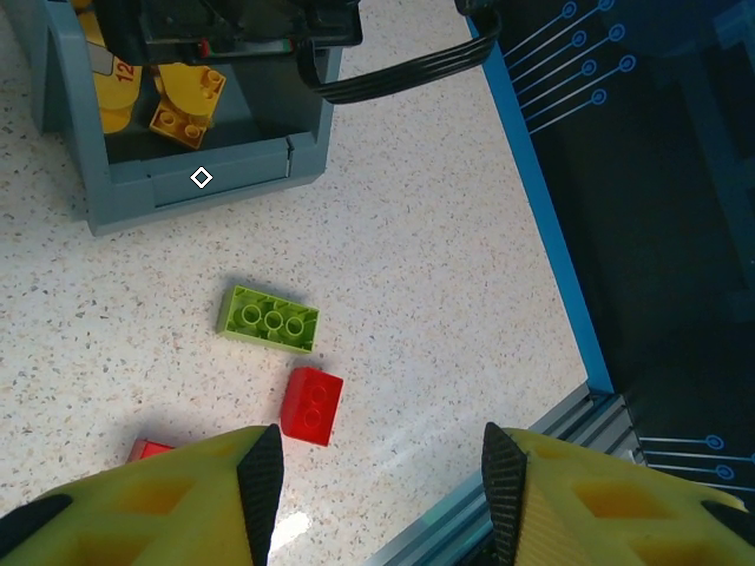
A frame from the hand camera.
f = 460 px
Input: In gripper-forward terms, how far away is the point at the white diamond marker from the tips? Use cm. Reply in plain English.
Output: 19.6 centimeters in the pointing direction.
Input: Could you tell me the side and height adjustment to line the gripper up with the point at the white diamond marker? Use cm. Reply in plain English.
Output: Move 10.8 centimeters left and 0.6 centimeters up.
